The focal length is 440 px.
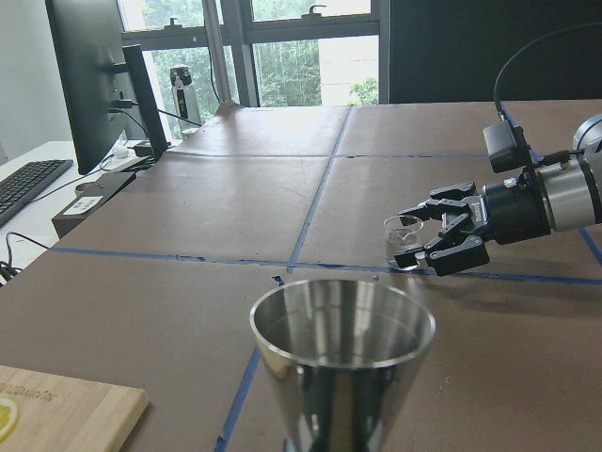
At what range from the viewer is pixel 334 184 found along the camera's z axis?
0.824 meters

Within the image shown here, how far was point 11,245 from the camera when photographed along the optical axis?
922 mm

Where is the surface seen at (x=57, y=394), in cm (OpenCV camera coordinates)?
(-23.5, 15.9, 42.0)

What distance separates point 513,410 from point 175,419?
12.06 inches

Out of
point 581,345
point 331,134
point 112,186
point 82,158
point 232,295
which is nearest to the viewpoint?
point 581,345

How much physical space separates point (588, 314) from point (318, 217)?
38.9 centimetres

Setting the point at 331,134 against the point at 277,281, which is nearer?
the point at 277,281

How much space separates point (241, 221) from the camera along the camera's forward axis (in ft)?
2.386

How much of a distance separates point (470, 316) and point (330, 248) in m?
0.219

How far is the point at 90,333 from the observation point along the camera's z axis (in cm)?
51.9

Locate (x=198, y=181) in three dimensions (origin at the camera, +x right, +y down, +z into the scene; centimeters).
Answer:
(-20.9, -9.5, 88.4)

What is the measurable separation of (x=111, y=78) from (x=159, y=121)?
13.9cm

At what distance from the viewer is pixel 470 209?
1.690ft

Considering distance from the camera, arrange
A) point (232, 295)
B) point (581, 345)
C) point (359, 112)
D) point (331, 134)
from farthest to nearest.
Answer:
1. point (359, 112)
2. point (331, 134)
3. point (232, 295)
4. point (581, 345)

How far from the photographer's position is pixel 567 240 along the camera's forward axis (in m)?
0.602

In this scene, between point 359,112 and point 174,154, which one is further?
point 359,112

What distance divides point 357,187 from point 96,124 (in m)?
0.557

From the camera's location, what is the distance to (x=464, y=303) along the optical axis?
51.0cm

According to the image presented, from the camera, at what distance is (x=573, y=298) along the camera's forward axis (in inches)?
19.75

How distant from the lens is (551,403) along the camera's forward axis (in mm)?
390

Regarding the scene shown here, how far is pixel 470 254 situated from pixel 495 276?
3.55 inches

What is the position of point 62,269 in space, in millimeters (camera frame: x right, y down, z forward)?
(-351, 61, 642)
